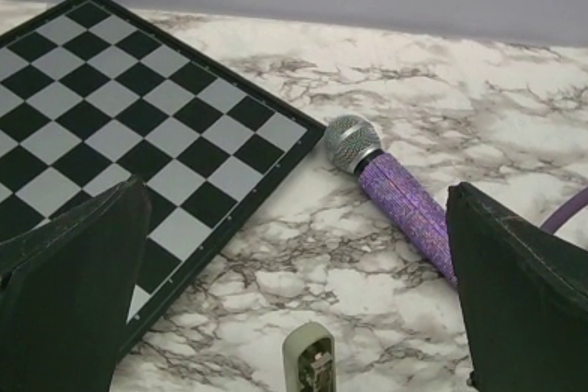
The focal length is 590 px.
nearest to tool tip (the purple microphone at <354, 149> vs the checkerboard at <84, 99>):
purple microphone
